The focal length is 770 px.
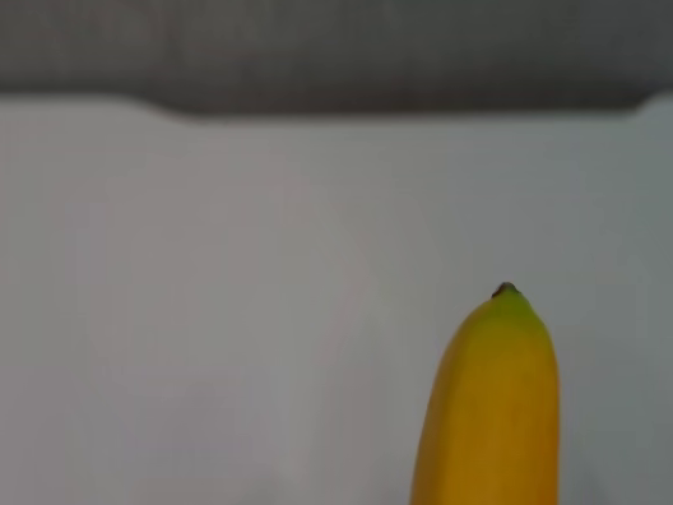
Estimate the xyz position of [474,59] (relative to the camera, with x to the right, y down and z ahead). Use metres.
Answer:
(0.093, -0.130, 0.534)

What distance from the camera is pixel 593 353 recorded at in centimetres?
37.8

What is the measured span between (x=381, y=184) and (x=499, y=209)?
6.9 cm

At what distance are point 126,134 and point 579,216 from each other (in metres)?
0.268

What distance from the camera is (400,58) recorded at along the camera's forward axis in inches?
20.38

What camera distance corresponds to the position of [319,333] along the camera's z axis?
357 mm

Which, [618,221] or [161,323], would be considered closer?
[161,323]

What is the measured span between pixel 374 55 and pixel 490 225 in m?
0.147

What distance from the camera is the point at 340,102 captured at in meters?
0.529

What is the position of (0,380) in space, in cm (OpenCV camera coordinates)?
(-13.6, 5.2, 30.9)

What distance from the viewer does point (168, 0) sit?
449mm

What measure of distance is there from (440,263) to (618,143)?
0.643 feet

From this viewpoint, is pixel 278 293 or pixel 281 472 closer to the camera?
pixel 281 472

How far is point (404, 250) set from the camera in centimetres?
41.2

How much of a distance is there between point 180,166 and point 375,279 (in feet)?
0.433

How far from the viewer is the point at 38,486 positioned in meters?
0.279

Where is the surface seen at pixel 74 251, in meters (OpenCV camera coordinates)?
(-0.126, 0.000, 0.371)

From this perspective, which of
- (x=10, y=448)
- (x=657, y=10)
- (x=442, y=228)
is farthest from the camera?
(x=657, y=10)

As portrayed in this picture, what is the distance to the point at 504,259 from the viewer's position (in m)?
0.420

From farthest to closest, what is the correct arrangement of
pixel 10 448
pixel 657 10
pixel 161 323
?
1. pixel 657 10
2. pixel 161 323
3. pixel 10 448

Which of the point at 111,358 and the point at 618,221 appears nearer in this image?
the point at 111,358

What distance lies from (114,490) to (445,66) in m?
0.362

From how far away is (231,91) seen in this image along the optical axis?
19.72 inches
